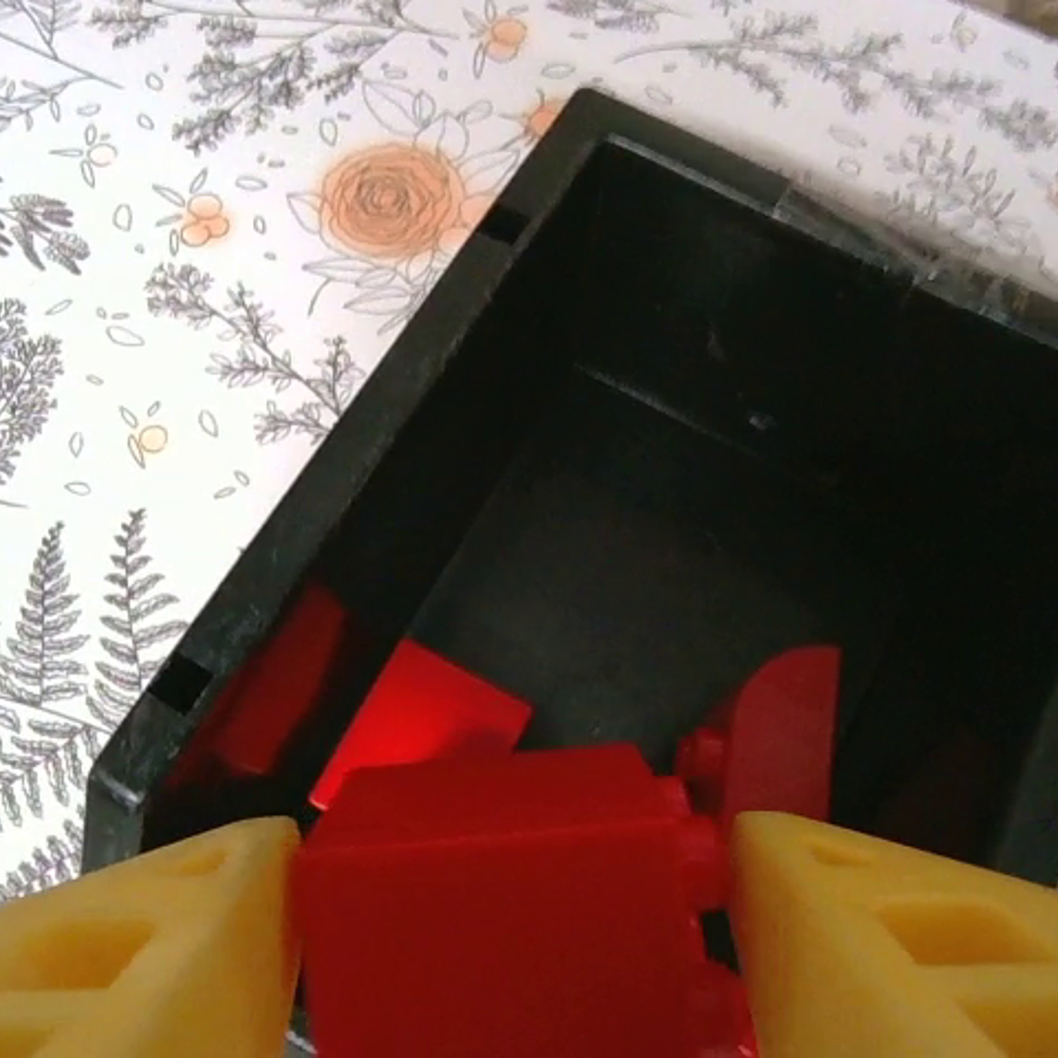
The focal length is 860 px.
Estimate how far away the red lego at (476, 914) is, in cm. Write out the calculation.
True size ≈ 4.1 cm
Endpoints: (299, 928), (723, 896)
Apparent size = √((723 − 299)² + (928 − 896)²) = 425 px
Depth = focal length × true size ÷ apparent size = 860 × 4.1 ÷ 425 = 8.3 cm
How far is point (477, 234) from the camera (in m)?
0.152
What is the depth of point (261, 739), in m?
0.147
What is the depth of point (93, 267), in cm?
23.4
